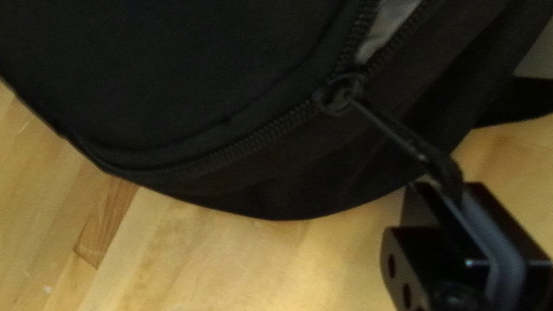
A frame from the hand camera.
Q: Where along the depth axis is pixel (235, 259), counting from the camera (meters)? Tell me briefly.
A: The range from the camera to pixel (235, 259) is 0.290 m.
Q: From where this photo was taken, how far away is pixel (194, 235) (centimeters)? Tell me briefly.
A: The range from the camera to pixel (194, 235) is 30.7 cm.
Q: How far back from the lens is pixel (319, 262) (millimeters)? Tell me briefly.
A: From the lens, pixel (319, 262) is about 267 mm away.
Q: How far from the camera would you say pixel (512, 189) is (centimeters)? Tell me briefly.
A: From the viewpoint of this photo, pixel (512, 189) is 23.9 cm away.
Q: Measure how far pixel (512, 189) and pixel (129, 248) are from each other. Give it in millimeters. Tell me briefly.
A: The distance separating pixel (512, 189) and pixel (129, 248) is roughly 199 mm.
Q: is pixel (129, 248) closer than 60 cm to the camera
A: Yes.
